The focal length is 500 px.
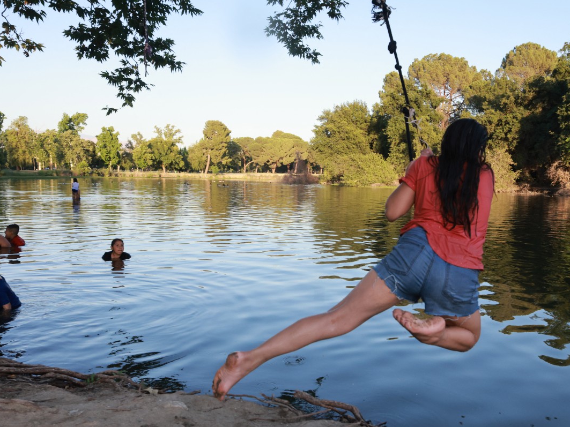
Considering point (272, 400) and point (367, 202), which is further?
point (367, 202)

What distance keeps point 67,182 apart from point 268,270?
192 ft

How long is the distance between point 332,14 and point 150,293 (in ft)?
18.6

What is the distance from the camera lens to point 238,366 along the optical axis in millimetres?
3374

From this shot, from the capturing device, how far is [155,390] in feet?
13.9

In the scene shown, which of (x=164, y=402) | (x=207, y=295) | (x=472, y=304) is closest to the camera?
(x=472, y=304)

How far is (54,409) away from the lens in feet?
11.6

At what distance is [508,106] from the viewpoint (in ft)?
164

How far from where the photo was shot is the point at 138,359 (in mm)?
5699

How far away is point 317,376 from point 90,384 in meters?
2.22

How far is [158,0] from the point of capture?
8105 mm

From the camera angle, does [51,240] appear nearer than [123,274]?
No

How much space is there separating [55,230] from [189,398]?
1537 cm

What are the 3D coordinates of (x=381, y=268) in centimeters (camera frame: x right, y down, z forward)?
(60, 35, 315)

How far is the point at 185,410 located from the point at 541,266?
1064 cm

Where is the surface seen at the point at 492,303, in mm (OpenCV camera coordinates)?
(3515, 1526, 8492)

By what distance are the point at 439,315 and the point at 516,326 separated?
4.72 m

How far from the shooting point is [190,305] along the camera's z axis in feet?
26.8

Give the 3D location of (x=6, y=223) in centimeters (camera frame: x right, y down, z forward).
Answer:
(-1054, 39, 1916)

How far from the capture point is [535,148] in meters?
47.8

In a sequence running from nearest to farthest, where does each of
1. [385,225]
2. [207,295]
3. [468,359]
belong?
1. [468,359]
2. [207,295]
3. [385,225]

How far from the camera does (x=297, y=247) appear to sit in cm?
1458
